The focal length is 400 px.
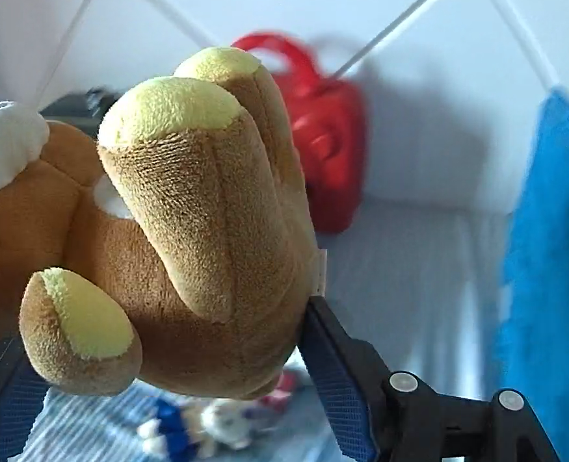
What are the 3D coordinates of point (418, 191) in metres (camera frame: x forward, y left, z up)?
(0.688, -0.242, 0.065)

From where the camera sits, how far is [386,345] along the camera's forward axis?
1.567 ft

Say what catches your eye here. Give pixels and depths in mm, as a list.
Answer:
- small doll [204, 427]: 357 mm
- red bag [321, 141]: 500 mm

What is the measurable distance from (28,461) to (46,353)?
38.9 cm

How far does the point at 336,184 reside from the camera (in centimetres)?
53.6

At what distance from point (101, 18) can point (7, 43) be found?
265 millimetres

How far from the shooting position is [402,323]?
0.502 metres

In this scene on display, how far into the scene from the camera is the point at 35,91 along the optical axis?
0.698 m

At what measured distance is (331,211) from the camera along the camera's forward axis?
57.1cm

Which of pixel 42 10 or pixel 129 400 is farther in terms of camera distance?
pixel 42 10

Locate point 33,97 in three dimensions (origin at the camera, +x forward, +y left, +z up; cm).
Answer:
(70.6, 53.1, 28.9)

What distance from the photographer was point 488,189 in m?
0.655

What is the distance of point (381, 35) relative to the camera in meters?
0.543

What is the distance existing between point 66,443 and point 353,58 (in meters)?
0.641

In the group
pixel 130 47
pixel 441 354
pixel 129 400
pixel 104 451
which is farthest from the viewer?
pixel 130 47

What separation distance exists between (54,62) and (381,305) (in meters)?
0.735

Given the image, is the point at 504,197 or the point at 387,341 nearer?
the point at 387,341

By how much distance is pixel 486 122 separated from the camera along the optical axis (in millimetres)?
587
